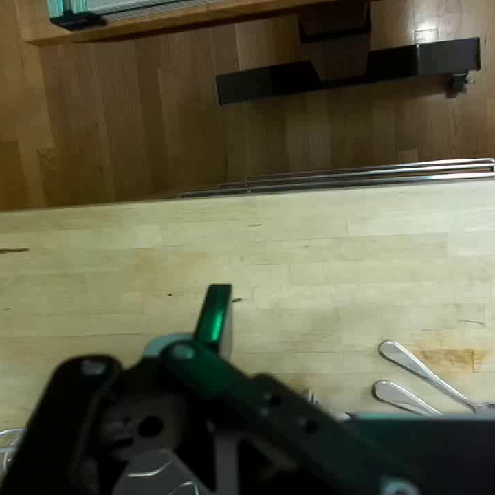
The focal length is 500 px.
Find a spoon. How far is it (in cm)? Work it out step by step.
Pixel: (387, 390)
Endpoints: (372, 386), (439, 411)
Apparent span = √((439 − 372)² + (411 − 386)²) = 72 px
Actual span ≈ 7.0 cm
Depth = focal length × actual span / apparent span = 500 × 7.0 / 72 = 48.6 cm
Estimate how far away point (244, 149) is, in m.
1.367
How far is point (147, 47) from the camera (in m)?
1.364
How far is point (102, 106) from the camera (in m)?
1.420
